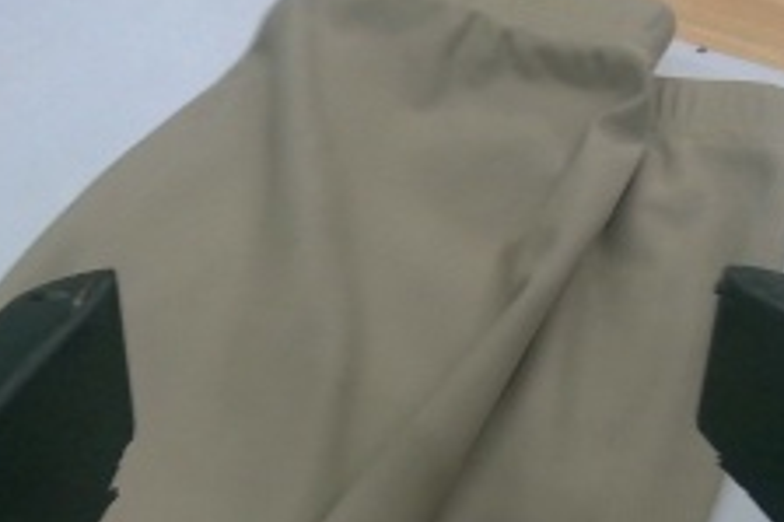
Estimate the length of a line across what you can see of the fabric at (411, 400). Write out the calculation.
Actual size ≈ 18.4 cm
Endpoints: (5, 283), (714, 488)
Size in pixels = √((714 − 5)² + (488 − 283)²) = 738 px
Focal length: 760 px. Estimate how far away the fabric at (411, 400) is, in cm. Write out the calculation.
Distance = focal length × actual size ÷ size in pixels = 760 × 18.4 ÷ 738 = 18.9 cm
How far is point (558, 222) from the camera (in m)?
0.202
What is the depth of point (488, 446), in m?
0.168
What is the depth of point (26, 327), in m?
0.084
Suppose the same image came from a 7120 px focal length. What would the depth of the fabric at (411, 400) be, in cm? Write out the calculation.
Distance = focal length × actual size ÷ size in pixels = 7120 × 18.4 ÷ 738 = 177.5 cm
